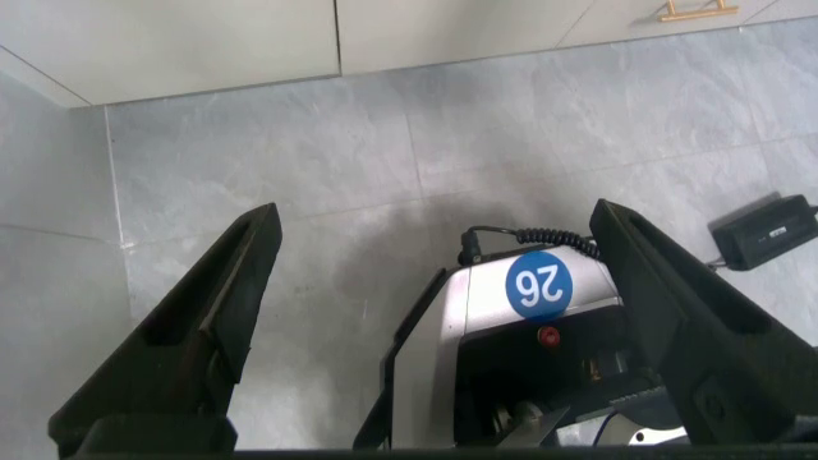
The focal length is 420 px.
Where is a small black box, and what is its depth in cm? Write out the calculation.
Position in the image: (764, 230)
Opposite edges: (757, 209), (779, 254)
Apparent size = √((779 - 757)² + (254 - 209)²) = 50 px
Real size ≈ 10.3 cm
Distance = focal length · real size / apparent size = 420 · 10.3 / 50 = 86.5 cm
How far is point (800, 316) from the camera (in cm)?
90.6
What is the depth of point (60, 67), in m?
0.565
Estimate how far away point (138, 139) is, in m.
0.778
